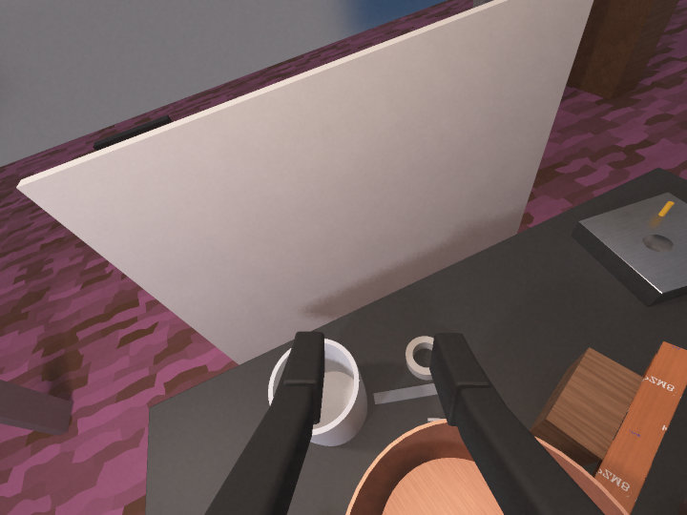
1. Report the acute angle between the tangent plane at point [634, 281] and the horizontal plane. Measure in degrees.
90°
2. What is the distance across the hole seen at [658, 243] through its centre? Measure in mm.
31 mm
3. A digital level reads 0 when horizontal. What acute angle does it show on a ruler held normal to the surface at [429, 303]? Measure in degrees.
90°
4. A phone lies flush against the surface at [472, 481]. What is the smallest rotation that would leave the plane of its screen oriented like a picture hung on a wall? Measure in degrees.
90°
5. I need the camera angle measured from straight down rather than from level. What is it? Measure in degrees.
41°
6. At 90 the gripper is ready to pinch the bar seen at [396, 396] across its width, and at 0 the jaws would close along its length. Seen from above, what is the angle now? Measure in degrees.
7°
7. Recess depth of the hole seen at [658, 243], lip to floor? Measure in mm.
23 mm
